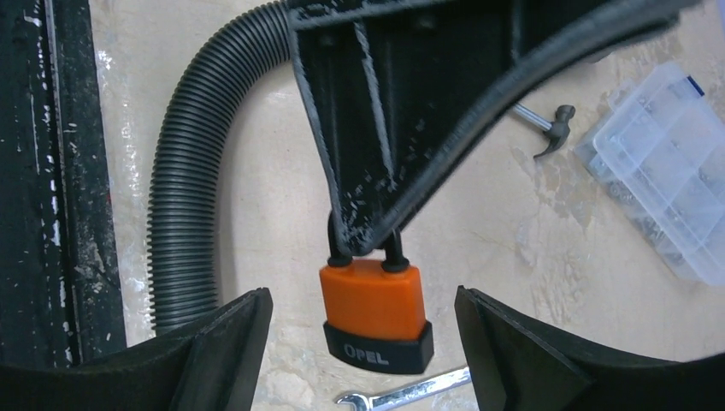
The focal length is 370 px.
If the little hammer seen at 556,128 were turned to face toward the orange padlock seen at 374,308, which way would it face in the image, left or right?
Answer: left
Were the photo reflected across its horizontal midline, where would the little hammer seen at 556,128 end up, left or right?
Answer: right
